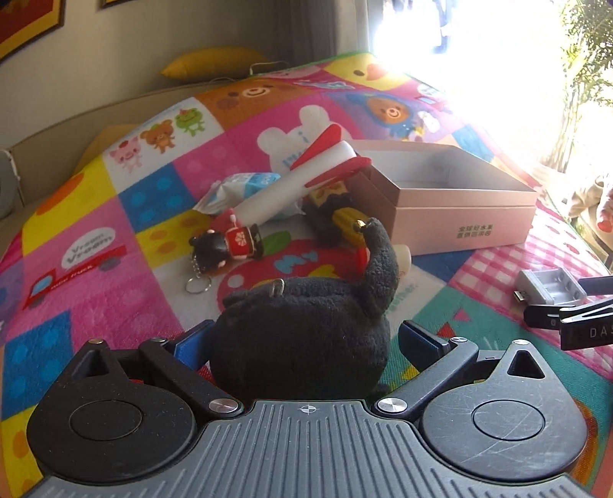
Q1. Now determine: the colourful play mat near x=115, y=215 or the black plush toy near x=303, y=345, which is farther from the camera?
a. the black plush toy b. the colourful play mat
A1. b.

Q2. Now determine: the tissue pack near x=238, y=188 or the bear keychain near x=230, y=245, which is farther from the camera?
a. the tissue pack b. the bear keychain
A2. a.

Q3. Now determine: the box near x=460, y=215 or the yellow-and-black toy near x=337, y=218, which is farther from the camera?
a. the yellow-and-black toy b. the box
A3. a.

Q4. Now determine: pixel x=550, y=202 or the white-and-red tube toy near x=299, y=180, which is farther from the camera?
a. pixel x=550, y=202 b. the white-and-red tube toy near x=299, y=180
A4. a.

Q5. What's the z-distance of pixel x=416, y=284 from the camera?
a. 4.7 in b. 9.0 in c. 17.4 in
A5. b.

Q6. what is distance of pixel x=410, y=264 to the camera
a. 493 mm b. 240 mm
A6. b.

